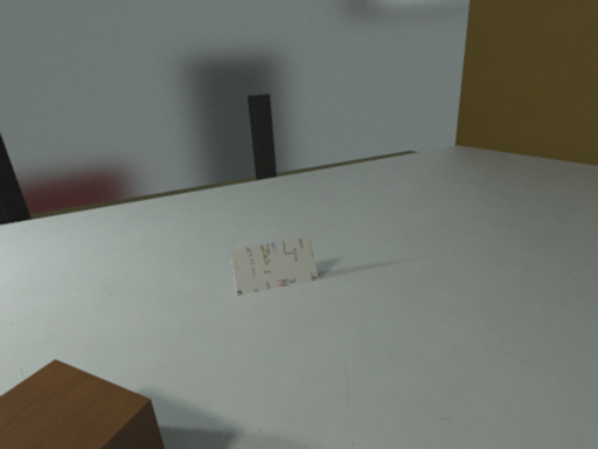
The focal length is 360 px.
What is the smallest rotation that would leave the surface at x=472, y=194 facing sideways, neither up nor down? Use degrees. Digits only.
90

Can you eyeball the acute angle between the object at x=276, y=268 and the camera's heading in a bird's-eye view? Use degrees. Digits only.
76

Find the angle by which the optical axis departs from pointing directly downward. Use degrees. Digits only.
68

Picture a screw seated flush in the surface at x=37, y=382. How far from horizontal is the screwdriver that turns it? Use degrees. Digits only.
90

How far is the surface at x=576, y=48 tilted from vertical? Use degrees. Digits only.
0

